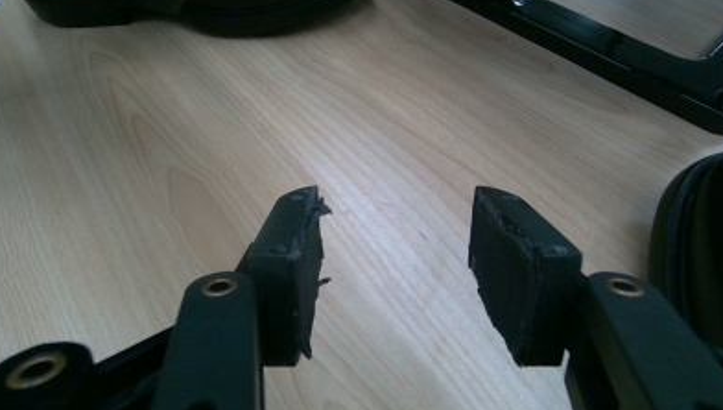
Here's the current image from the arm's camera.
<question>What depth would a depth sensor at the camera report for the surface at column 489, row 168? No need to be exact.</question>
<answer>about 217mm</answer>
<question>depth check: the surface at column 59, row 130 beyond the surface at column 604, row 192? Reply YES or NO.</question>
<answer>YES</answer>
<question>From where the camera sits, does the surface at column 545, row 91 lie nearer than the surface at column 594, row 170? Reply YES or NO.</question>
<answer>NO</answer>
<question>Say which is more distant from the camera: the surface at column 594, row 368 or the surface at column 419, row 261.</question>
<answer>the surface at column 419, row 261</answer>
